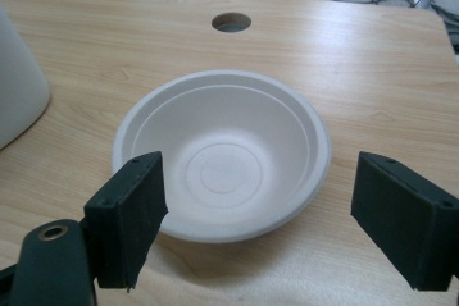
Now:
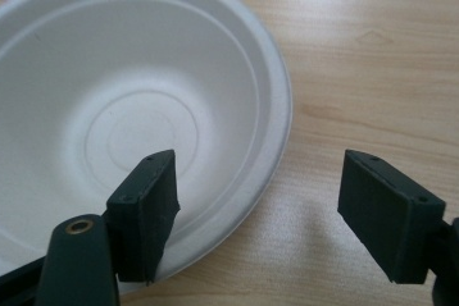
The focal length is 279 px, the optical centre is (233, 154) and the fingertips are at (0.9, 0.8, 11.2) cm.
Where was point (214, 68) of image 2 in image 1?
[275, 129]
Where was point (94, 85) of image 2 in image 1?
[193, 136]
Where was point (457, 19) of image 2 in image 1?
[440, 108]
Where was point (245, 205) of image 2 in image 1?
[294, 209]
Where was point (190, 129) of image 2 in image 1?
[256, 169]
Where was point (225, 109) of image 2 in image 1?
[281, 156]
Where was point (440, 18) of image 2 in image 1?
[429, 107]
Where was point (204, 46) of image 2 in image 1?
[270, 115]
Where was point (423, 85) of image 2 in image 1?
[418, 151]
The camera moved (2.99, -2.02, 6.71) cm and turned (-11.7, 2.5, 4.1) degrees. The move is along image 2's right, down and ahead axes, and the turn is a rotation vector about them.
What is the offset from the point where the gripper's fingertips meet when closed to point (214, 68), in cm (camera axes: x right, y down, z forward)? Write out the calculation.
In image 1: (275, 129)
Lens distortion: small
With the camera's turn undone = (275, 129) rotated by (11.7, -2.5, -4.1) degrees = (260, 67)
Parallax in x = 260 − 214 = 46 px
Pixels from centre = 260 − 233 = 27 px
Depth = (focal length × move right − pixels from centre × move ahead) / parallax = (279 × 2.99 − 27 × 6.71) / 46 = (834.21 − 181.17) / 46 = 653.04 / 46 = 14.2 cm
Right of the camera = (x − centre x) × depth / focal length = (214 − 233) × 14.2 / 279 = -1.0 cm
Down from the camera = (y − centre y) × depth / focal length = (68 − 154) × 14.2 / 279 = -4.4 cm
Offset = (right, down, depth) − fingertips = (-1.0, -4.4, 14.2) − (0.9, 0.8, 11.2) = (-1.9, -5.2, 3.0) cm
Between the fingers? no
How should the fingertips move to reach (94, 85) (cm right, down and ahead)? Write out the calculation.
In image 1: (193, 136)
Lens distortion: small
With the camera's turn undone = (193, 136) rotated by (11.7, -2.5, -4.1) degrees = (176, 80)
Parallax in x = 176 − 94 = 82 px
Pixels from centre = 176 − 233 = -57 px
Depth = (focal length × move right − pixels from centre × move ahead) / parallax = (279 × 2.99 − (-57) × 6.71) / 82 = (834.21 − (-382.47)) / 82 = 1216.68 / 82 = 14.8 cm
Right of the camera = (x − centre x) × depth / focal length = (94 − 233) × 14.8 / 279 = -7.4 cm
Down from the camera = (y − centre y) × depth / focal length = (85 − 154) × 14.8 / 279 = -3.7 cm
Offset = (right, down, depth) − fingertips = (-7.4, -3.7, 14.8) − (0.9, 0.8, 11.2) = (-8.3, -4.5, 3.6) cm
Between the fingers? no
